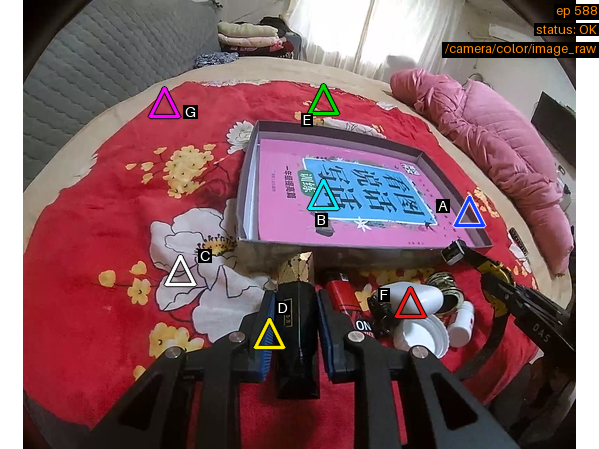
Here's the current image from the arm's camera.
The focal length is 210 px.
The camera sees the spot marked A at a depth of 23.2 cm.
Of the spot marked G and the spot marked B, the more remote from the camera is the spot marked G.
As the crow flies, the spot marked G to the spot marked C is 48.1 cm.
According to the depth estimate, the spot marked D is 8.8 cm from the camera.
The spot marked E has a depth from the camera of 44.8 cm.
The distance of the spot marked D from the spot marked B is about 17.3 cm.
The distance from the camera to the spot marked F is 13.2 cm.
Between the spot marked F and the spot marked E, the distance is 51.3 cm.
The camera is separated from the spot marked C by 13.5 cm.
